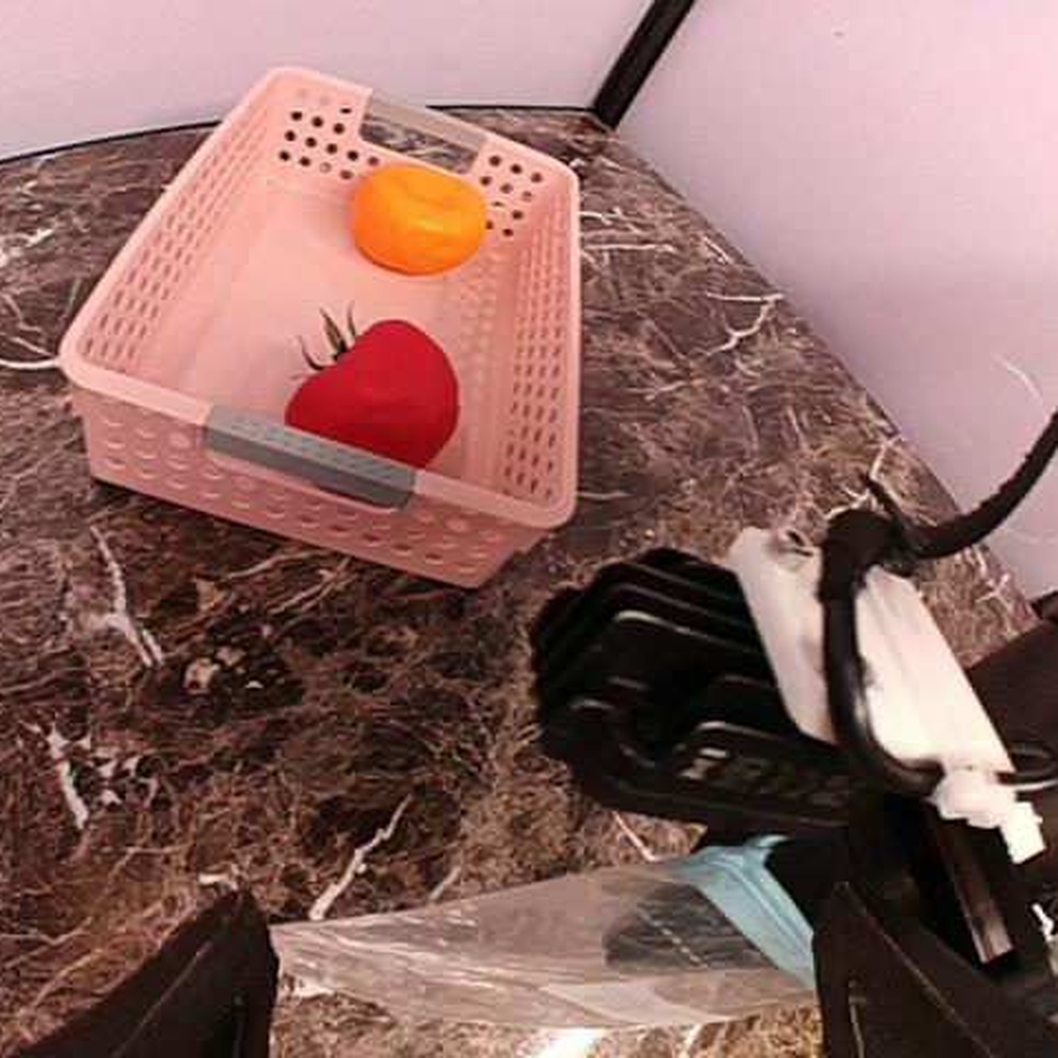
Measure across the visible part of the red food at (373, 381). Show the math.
True size ~ 6.2 cm
Endpoints: (326, 366), (460, 411)
Size in the image = sqrt((460 - 326)**2 + (411 - 366)**2) = 141 px
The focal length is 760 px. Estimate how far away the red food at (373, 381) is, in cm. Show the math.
Distance from the camera = focal length * true size / size in the image = 760 * 6.2 / 141 = 33.4 cm
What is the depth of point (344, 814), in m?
0.28
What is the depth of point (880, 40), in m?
0.56
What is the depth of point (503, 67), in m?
0.65
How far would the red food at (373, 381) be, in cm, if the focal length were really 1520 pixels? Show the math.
Distance from the camera = focal length * true size / size in the image = 1520 * 6.2 / 141 = 66.8 cm
